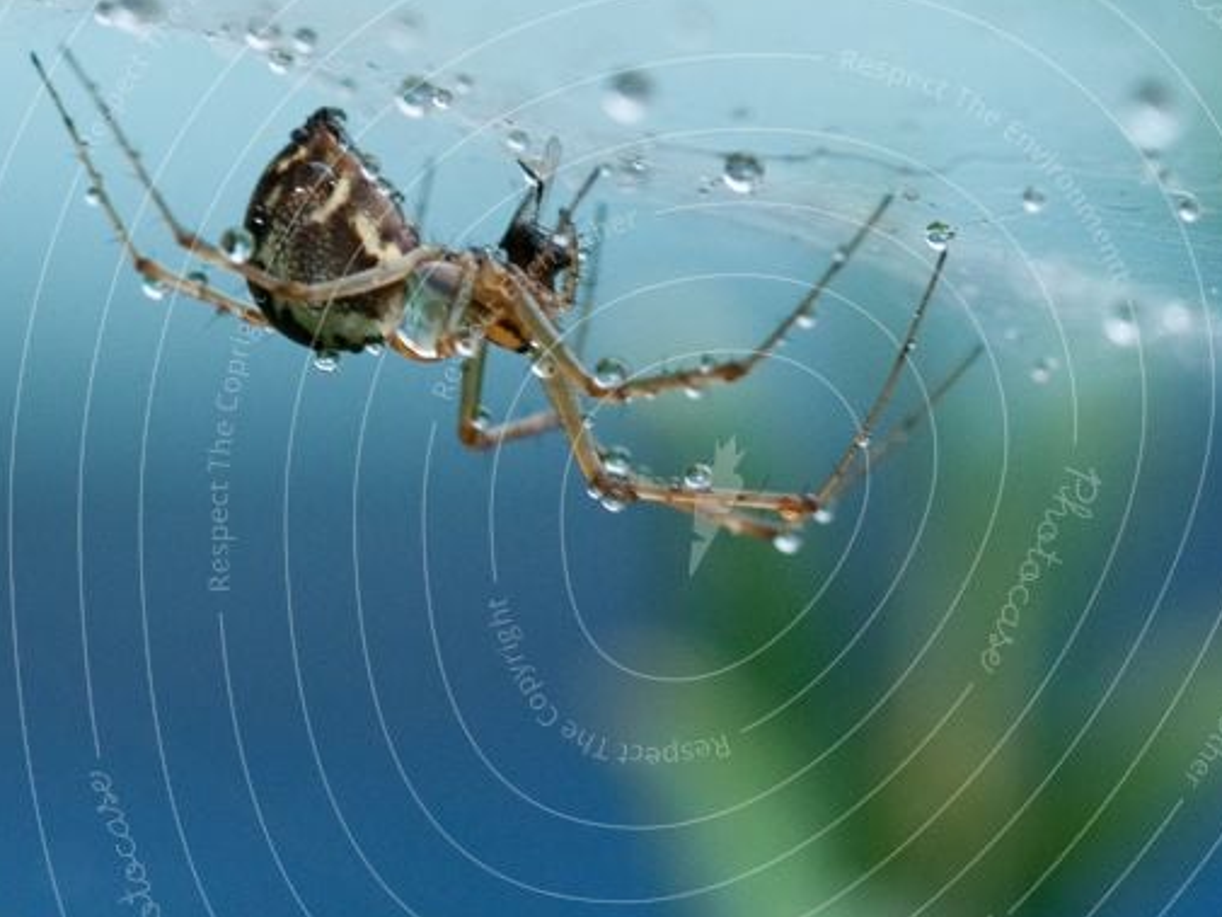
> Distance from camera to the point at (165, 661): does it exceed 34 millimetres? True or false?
true
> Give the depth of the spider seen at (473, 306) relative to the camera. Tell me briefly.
Looks like 61 millimetres.
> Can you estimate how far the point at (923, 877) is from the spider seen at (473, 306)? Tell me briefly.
About 14 millimetres, straight-line.
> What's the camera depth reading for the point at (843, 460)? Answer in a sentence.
I'd say 63 millimetres.
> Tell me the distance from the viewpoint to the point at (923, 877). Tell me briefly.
Maybe 63 millimetres.
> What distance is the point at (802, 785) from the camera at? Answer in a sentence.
The point at (802, 785) sits about 63 millimetres away.
